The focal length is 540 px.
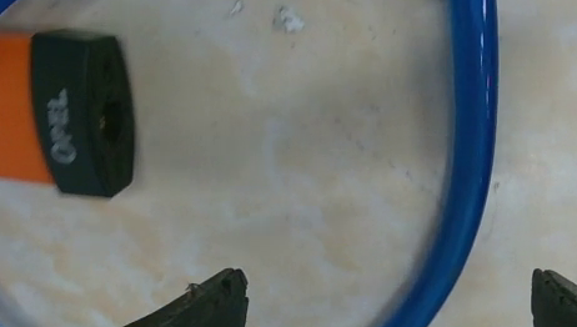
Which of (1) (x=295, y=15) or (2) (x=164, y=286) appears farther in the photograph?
(2) (x=164, y=286)

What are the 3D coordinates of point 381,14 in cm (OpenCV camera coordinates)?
(2.7, -4.2, 15.5)

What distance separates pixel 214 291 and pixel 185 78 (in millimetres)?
72

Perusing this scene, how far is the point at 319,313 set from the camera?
0.670 feet

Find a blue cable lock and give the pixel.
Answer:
(446,229)

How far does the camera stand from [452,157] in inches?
6.65

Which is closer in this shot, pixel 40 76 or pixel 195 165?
pixel 40 76

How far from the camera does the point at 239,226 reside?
7.58 inches

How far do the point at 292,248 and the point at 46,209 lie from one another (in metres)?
0.09

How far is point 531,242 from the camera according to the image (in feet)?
0.58

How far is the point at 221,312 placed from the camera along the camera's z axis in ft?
0.42

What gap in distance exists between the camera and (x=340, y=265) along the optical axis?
0.634 ft

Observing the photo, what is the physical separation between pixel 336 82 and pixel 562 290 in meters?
0.09

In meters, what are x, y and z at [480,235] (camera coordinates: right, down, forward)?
(0.067, 0.025, 0.179)

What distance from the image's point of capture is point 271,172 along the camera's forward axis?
0.18m

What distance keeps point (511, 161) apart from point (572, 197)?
26mm

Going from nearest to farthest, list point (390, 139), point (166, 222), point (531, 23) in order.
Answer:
point (531, 23) < point (390, 139) < point (166, 222)

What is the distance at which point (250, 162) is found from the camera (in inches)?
7.14
